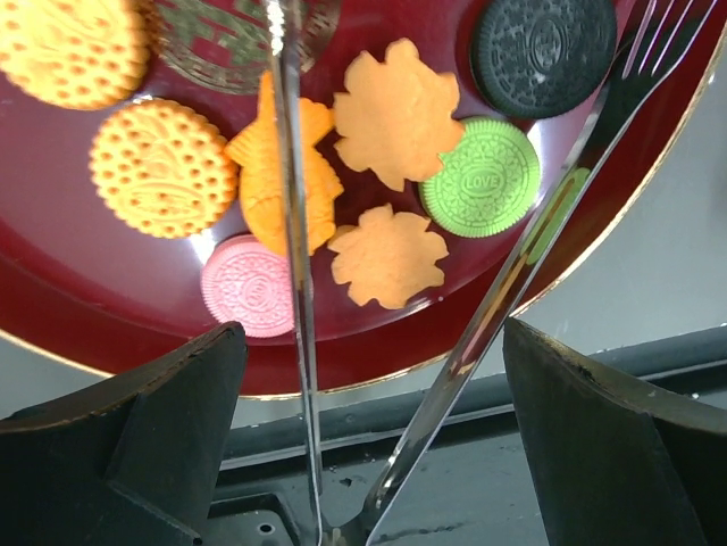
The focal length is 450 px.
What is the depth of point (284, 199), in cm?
15.2
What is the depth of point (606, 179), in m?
0.159
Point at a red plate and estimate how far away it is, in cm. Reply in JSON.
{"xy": [97, 292], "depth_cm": 18.4}
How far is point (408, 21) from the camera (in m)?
0.145
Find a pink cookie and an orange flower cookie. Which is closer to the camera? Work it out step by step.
Pink cookie: at (245, 281), depth ≈ 17.8 cm
Orange flower cookie: at (394, 124), depth ≈ 14.6 cm
Comparison: 14.6 < 17.8
Closer: orange flower cookie
